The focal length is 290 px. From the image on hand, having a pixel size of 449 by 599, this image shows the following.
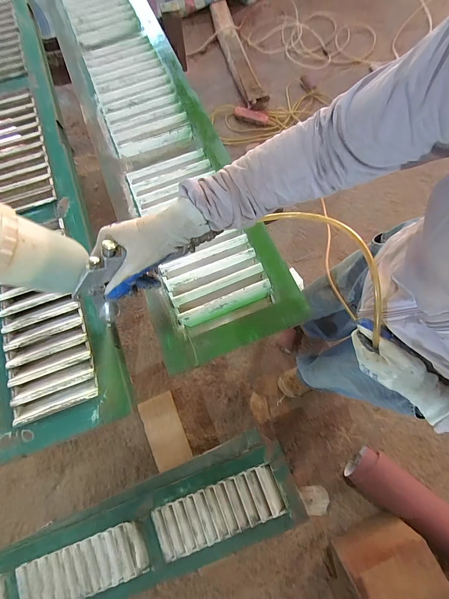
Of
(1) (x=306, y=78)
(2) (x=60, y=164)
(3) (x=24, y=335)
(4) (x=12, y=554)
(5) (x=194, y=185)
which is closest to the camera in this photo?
(5) (x=194, y=185)

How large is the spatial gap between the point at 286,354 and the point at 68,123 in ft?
6.595

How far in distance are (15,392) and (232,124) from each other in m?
1.812

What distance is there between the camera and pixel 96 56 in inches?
39.54

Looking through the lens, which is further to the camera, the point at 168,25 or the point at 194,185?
the point at 168,25

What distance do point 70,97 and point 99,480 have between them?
2.278 m

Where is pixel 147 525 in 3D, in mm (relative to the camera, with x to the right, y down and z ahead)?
(-295, 876, 1084)

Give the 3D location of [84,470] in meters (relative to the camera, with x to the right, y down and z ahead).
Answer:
(-0.608, 0.757, 1.253)

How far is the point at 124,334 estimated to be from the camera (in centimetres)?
135.4

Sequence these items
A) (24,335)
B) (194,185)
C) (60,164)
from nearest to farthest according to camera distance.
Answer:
1. (194,185)
2. (24,335)
3. (60,164)

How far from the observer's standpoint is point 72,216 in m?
0.782

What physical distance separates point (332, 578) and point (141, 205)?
1.512 m

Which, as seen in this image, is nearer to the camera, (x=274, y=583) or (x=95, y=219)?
(x=274, y=583)

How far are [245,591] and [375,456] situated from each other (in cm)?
73.5

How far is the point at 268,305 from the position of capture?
66.9 cm

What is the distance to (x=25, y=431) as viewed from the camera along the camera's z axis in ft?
1.916

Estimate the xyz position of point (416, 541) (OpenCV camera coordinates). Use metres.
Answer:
(0.627, 0.797, 0.892)

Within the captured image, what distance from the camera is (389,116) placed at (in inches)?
10.16

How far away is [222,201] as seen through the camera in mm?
345

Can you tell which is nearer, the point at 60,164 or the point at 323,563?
the point at 60,164

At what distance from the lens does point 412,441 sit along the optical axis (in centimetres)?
118.1

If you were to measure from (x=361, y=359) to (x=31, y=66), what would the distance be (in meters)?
1.346

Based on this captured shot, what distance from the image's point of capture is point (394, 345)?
0.391 metres
